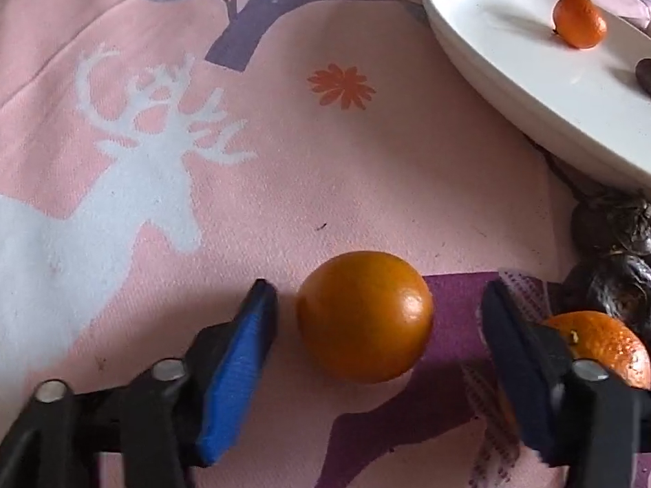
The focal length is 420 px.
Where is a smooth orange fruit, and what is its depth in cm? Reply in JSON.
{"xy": [362, 306], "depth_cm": 10.0}
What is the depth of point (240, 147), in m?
0.17
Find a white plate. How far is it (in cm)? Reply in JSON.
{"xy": [580, 104], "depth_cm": 23.9}
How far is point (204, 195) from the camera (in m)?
0.15
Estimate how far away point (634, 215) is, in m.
0.15
